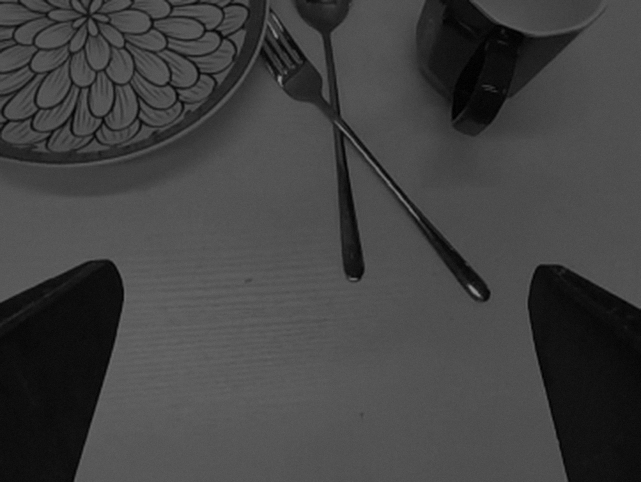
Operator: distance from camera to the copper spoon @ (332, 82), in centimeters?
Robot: 40.7 cm
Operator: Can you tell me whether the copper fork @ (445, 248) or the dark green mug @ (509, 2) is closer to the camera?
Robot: The dark green mug
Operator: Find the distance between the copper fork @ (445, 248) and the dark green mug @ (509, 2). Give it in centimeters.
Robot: 13.6 cm
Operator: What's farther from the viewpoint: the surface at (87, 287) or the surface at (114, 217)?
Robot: The surface at (114, 217)
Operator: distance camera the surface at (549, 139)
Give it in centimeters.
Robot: 41.1 cm
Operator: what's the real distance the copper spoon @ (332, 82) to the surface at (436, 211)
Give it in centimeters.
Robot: 9.8 cm
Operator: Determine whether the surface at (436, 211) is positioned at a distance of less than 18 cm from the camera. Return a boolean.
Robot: False
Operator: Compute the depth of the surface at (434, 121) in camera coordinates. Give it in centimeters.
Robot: 40.8 cm
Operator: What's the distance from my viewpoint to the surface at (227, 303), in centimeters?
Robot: 37.1 cm
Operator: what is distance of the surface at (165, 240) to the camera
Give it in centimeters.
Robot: 37.6 cm
